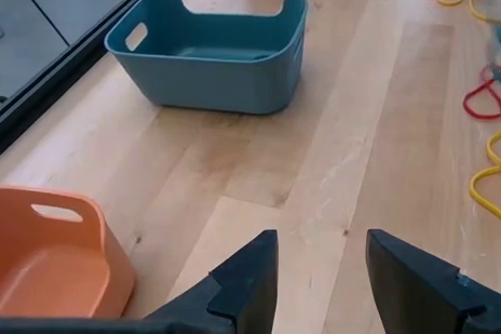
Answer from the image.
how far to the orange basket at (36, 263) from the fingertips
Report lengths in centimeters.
21.4 centimetres from the fingertips.
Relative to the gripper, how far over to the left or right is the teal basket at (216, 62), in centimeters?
About 6.2 centimetres to the left, I think.
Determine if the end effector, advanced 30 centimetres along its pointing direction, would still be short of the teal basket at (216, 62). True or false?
False
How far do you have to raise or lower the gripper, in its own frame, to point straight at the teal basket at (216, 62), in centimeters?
Approximately 5.7 centimetres up.
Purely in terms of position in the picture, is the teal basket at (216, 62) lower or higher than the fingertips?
In the picture, the teal basket at (216, 62) appears higher than the fingertips.
